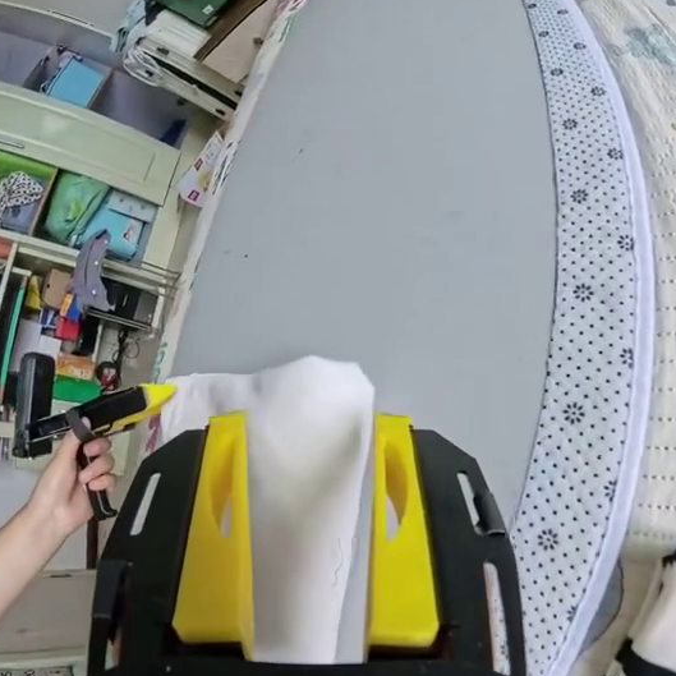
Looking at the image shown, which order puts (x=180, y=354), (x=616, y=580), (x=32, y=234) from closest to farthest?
(x=616, y=580) → (x=180, y=354) → (x=32, y=234)

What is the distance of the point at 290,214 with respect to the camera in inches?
13.24

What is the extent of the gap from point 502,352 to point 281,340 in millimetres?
173

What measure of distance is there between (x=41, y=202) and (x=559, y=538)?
2391mm

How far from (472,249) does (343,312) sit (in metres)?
0.10

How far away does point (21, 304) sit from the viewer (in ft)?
4.89

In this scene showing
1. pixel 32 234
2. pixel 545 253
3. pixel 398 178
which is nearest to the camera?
pixel 545 253

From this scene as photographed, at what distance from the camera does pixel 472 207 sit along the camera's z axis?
20.8 cm

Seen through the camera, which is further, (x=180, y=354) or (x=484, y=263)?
(x=180, y=354)

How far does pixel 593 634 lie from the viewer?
0.10m

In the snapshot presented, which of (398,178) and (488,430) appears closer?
(488,430)

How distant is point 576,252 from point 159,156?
248.7 cm

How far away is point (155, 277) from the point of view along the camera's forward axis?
1953 millimetres

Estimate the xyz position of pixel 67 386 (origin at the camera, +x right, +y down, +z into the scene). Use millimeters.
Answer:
(-1626, 207, 1777)

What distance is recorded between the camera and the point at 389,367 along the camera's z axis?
213 mm

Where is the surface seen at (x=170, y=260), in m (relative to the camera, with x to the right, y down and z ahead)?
(-1.007, -0.516, 2.074)

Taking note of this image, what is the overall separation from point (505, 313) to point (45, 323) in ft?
8.12

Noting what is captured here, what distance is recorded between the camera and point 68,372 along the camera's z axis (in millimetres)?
1837

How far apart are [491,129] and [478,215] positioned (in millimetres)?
77

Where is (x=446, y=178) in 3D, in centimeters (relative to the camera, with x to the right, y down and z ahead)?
(7.1, -10.7, 22.7)

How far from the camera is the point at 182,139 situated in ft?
7.07

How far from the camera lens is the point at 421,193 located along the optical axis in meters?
0.24

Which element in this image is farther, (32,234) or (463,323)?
(32,234)
